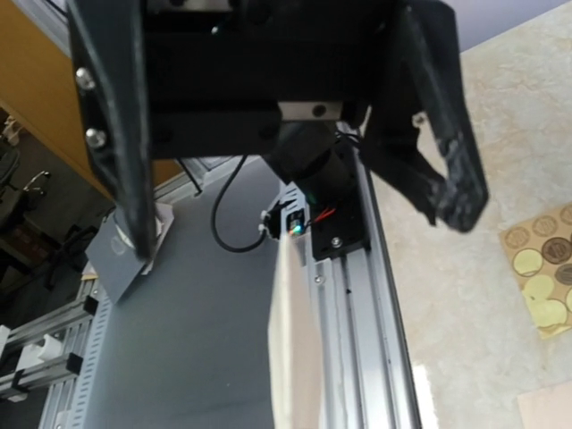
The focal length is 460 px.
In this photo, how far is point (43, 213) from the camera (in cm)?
373.3

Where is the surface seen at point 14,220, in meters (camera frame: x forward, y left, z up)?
(2.753, 1.761, -0.036)

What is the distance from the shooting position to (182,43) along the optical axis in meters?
0.142

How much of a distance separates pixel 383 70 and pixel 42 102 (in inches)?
59.35

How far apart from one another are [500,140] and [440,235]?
13.5 centimetres

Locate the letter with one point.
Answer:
(295, 358)

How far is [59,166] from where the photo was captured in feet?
14.028

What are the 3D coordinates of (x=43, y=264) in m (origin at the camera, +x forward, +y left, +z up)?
(3.134, 1.763, -0.371)

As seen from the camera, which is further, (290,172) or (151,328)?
(151,328)

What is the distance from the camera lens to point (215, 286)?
0.604 m

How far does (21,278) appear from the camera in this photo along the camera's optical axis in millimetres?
3297

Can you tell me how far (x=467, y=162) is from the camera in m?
0.115

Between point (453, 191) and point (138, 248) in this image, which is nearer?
point (138, 248)

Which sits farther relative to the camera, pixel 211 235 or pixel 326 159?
pixel 211 235

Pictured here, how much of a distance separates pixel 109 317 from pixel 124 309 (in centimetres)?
3.8

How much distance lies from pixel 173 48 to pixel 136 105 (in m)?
0.051

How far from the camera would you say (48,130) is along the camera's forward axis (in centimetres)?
144.4

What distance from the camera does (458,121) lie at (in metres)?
0.120
